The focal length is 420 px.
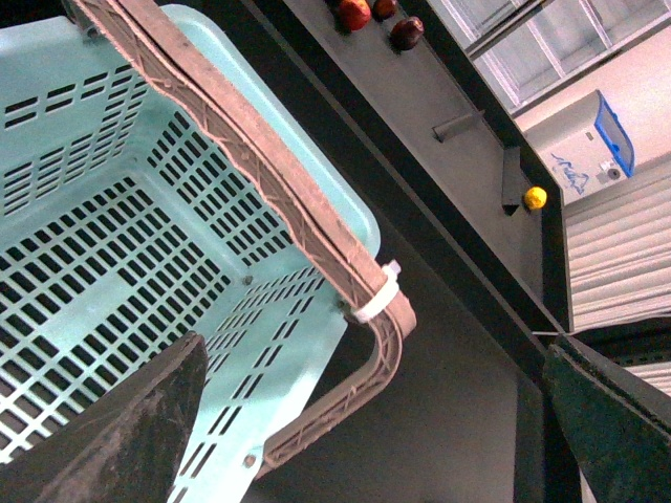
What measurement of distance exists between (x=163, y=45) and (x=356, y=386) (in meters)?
0.189

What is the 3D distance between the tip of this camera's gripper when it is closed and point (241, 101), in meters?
0.140

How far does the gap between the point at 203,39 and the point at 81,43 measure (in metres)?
0.117

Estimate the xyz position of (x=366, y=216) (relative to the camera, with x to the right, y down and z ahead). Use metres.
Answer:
(0.031, -0.039, 0.421)

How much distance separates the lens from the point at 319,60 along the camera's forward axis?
2.480 ft

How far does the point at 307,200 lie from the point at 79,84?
22.3 cm

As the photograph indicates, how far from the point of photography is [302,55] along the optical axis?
760 mm

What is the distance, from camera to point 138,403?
0.071 m

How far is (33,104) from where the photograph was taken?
27.8cm

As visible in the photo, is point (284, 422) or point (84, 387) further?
point (84, 387)

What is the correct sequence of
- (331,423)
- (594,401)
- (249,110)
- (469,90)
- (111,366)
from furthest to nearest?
(469,90)
(111,366)
(331,423)
(249,110)
(594,401)

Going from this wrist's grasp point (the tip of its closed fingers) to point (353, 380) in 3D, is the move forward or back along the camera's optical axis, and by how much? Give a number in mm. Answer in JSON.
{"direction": "forward", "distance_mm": 126}

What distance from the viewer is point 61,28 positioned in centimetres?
26.1

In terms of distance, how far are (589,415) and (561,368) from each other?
1.2 cm

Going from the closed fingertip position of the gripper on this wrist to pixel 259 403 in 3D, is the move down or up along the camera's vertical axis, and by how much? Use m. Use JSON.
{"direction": "down", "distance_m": 0.078}

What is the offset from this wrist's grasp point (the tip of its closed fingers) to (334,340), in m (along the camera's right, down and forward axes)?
(-0.009, 0.042, 0.215)

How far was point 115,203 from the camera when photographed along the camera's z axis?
44.8cm

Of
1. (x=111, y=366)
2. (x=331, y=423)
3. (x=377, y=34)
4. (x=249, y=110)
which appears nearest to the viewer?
(x=249, y=110)

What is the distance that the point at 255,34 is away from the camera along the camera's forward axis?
657mm

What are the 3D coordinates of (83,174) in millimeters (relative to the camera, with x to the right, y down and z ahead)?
(-254, -82, 418)

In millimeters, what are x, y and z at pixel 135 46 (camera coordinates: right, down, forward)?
(-86, -90, 178)

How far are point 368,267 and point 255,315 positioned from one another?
24.9 cm

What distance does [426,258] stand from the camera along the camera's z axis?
0.832 meters

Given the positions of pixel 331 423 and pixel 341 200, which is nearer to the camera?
pixel 331 423

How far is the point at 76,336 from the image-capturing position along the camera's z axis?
0.378 metres

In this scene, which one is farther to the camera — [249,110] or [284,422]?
[284,422]
